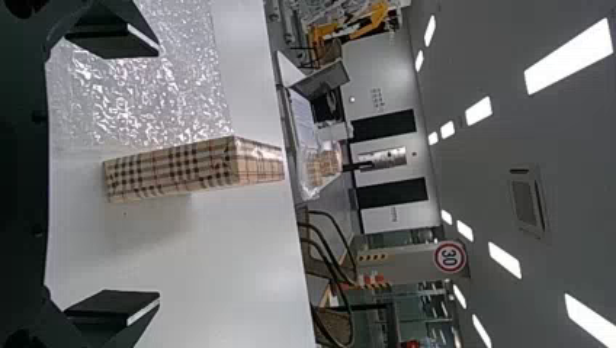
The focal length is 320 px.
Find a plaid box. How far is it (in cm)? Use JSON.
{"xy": [175, 171], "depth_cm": 21.6}
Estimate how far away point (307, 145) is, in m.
1.35
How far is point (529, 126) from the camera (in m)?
3.53
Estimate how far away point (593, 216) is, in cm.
266.2
